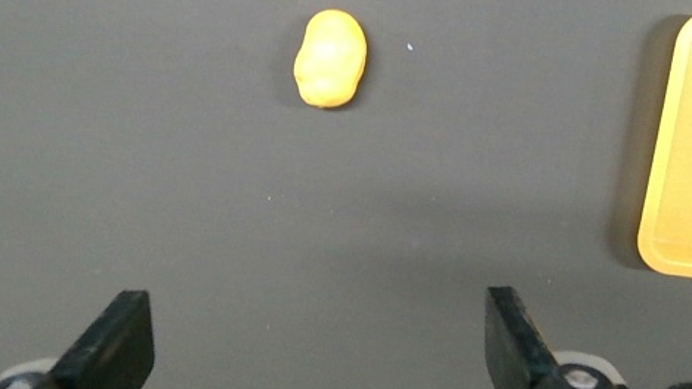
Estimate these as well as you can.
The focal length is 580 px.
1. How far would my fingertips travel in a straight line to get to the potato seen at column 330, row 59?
About 15.1 inches from the potato seen at column 330, row 59.
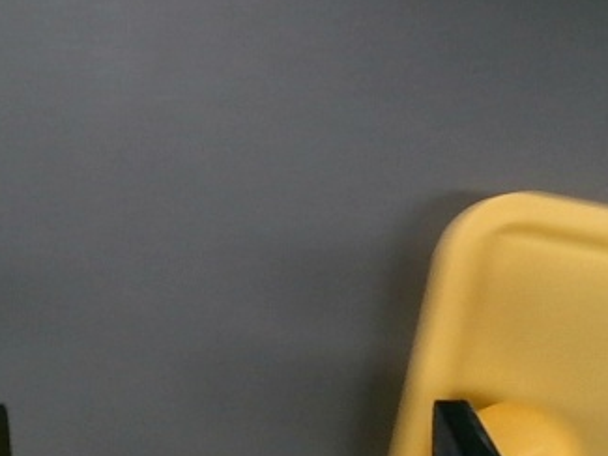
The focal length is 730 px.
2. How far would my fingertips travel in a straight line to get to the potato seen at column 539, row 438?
About 9.0 inches from the potato seen at column 539, row 438.
